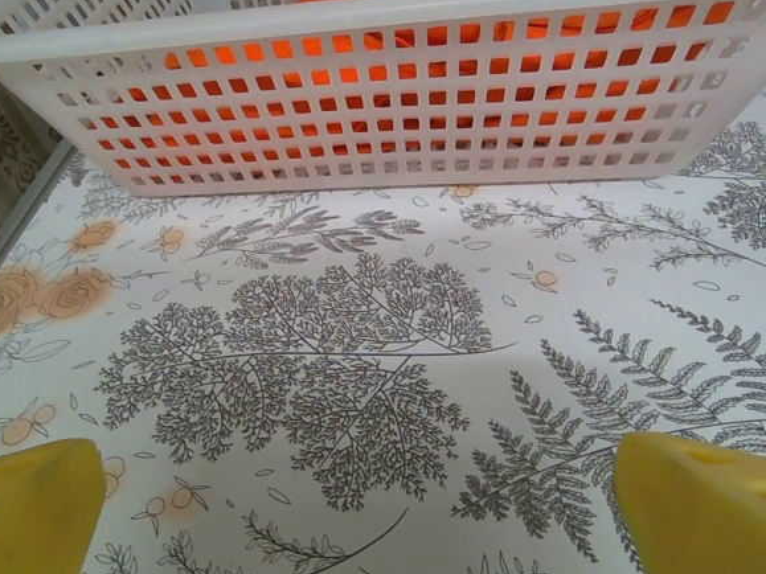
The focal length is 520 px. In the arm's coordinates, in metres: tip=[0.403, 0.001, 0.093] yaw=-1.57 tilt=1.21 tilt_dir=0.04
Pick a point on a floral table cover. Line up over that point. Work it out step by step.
Floral table cover: pixel (364, 388)
Going straight down, the gripper lands at: (389, 568)
Offset right in the image ≈ -0.005 m
Offset up in the image ≈ 0.059 m
Image right, in the arm's axes = (cos(yaw), sin(yaw)) = (cos(-1.57), sin(-1.57)) = (0.001, -1.000)
Image up, in the arm's axes = (-sin(yaw), cos(yaw)) = (1.000, 0.001)
Move = offset right * image right + offset up * image up = -0.005 * (0.001, -1.000) + 0.059 * (1.000, 0.001) = (0.059, 0.005) m
New position = tip + move = (0.403, 0.001) + (0.059, 0.005) = (0.462, 0.006) m
Length of the move = sqrt(0.059^2 + 0.005^2) = 0.059 m
Lined up before the move (within 0.02 m)? 0.059 >= 0.02, so no
